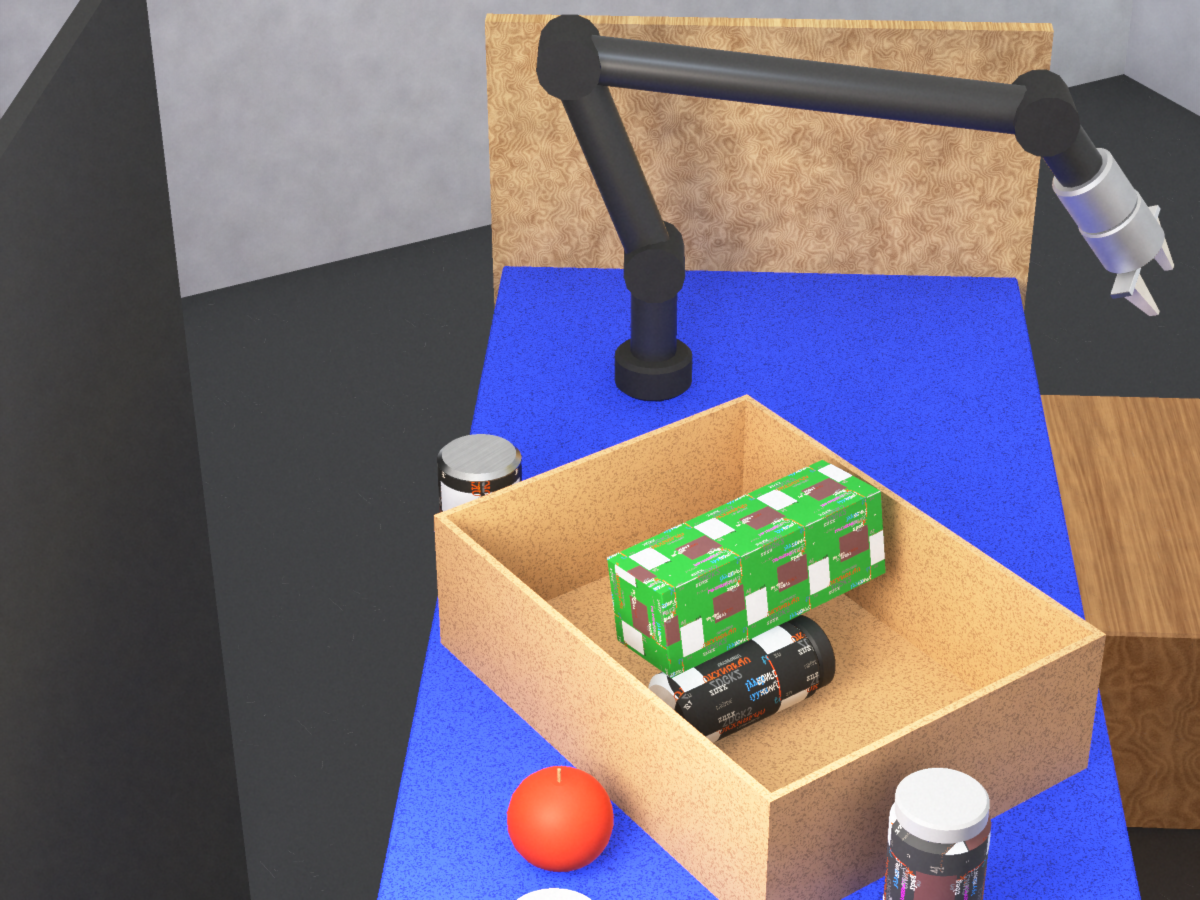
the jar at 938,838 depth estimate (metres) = 1.46
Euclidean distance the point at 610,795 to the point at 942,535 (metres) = 0.32
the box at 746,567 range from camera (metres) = 1.66
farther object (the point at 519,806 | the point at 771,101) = point at 771,101
